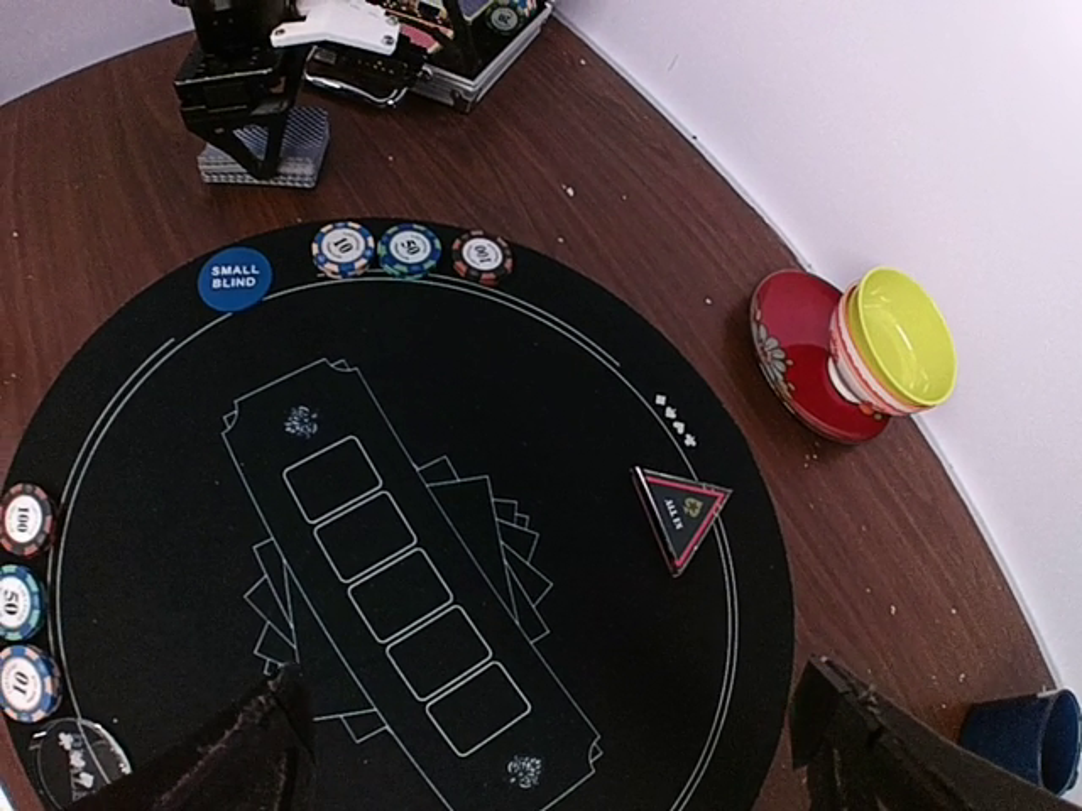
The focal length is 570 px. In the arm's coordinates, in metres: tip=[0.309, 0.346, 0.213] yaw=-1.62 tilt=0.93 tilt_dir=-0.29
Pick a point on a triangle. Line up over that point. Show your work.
Triangle: pixel (682, 506)
Spot straight below the gripper: (439, 687)
Offset right in the image ≈ 0.139 m
Offset up in the image ≈ 0.105 m
Image right, in the arm's axes = (cos(yaw), sin(yaw)) = (cos(-1.62), sin(-1.62)) = (-0.049, -0.999)
Image up, in the arm's axes = (-sin(yaw), cos(yaw)) = (0.999, -0.049)
Move = offset right · image right + offset up · image up = 0.139 · (-0.049, -0.999) + 0.105 · (0.999, -0.049) = (0.098, -0.144) m
New position = tip + move = (0.309, 0.346) + (0.098, -0.144) = (0.407, 0.202) m
Length of the move = √(0.098² + (-0.144)²) = 0.174 m
Already lined up (within 0.02 m)? 0.174 ≥ 0.02, so no
